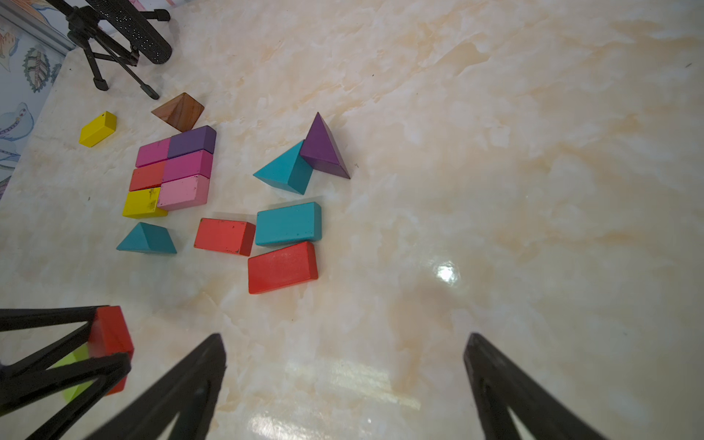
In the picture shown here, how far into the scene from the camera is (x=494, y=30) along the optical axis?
0.219 m

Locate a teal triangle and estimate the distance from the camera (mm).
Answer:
[285,170], 217 mm

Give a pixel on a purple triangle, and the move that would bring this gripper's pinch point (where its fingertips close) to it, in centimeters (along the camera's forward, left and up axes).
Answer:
[323, 151], offset (11.4, 1.8, 9.8)

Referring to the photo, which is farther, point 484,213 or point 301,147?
point 301,147

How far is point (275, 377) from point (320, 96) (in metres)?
0.253

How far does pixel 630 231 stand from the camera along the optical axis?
151 mm

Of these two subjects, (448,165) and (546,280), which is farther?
(448,165)

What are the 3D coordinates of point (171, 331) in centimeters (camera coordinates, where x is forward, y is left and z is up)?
(24.9, 17.4, -11.3)

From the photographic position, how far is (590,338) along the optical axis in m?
0.144

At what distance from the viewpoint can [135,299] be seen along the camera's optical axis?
278 mm

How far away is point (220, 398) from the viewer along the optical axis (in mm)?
212

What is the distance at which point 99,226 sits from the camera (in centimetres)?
34.2

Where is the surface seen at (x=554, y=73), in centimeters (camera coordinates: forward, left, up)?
(19.1, -16.4, 10.0)

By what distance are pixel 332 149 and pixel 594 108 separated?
19.3cm

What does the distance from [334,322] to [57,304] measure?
0.394 m

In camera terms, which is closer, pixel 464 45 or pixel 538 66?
pixel 538 66

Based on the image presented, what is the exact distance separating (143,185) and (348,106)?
270mm

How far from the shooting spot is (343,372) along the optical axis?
0.605 ft

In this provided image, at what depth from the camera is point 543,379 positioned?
146 millimetres
